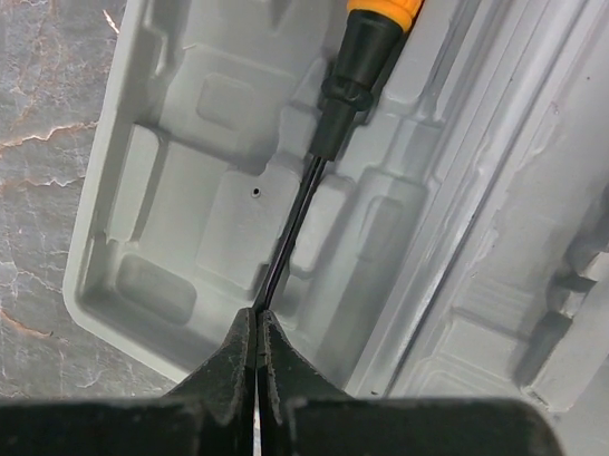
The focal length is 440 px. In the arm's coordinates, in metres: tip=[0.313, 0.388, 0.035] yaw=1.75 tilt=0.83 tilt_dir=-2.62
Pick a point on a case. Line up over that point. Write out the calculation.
Case: at (186, 167)
Going straight down, the gripper lands at: (272, 310)
Error right in the image ≈ -0.034 m
Error up in the image ≈ 0.055 m
Image right, in the arm's axes = (cos(yaw), sin(yaw)) = (cos(1.75), sin(1.75)) = (-0.178, 0.984)
Image up, in the arm's axes = (-sin(yaw), cos(yaw)) = (-0.984, -0.178)
Move = error right × image right + error up × image up = -0.034 × (-0.178, 0.984) + 0.055 × (-0.984, -0.178) = (-0.048, -0.043) m
Goal = tip + move = (0.313, 0.388) + (-0.048, -0.043) = (0.265, 0.345) m
Length of the move = √((-0.048)² + (-0.043)²) = 0.064 m
Already lined up (within 0.02 m)? 0.064 ≥ 0.02, so no
